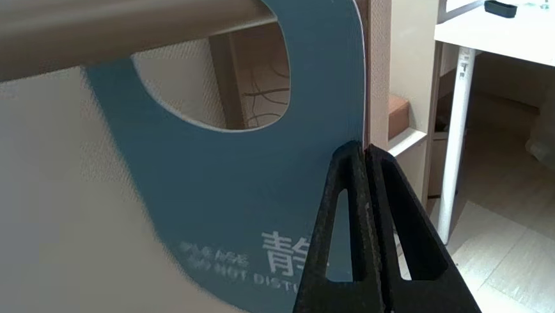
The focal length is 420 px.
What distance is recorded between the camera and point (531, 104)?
1.98m

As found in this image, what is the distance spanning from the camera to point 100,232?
208mm

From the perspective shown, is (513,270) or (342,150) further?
(513,270)

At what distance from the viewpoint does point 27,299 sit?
206mm

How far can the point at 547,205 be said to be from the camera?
1.41 metres

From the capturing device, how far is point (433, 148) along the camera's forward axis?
1429 millimetres

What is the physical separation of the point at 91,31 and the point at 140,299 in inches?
6.91

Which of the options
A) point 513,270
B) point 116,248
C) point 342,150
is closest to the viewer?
point 342,150

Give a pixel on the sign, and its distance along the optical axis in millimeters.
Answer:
[223, 192], 173 millimeters

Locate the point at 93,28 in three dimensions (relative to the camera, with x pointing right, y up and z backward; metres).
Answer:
(-0.041, 0.029, -0.101)

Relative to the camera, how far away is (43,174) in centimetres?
18.4

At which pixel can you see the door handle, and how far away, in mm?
(76,18), 100 mm

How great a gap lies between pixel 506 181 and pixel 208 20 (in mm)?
1711

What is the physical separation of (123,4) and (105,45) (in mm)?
10

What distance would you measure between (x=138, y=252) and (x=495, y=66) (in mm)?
2241

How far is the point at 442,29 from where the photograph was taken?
964 millimetres

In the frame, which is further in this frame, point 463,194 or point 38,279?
point 463,194

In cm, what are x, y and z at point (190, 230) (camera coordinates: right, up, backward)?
(-3.9, -3.4, -19.4)

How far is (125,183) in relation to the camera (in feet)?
0.66
